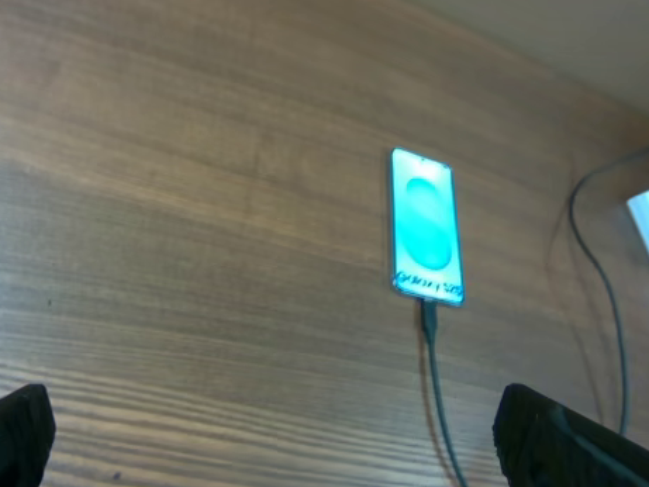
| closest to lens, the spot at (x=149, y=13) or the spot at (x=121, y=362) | The spot at (x=121, y=362). |
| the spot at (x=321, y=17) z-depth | 495 millimeters. |
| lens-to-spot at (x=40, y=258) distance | 267 millimeters. |
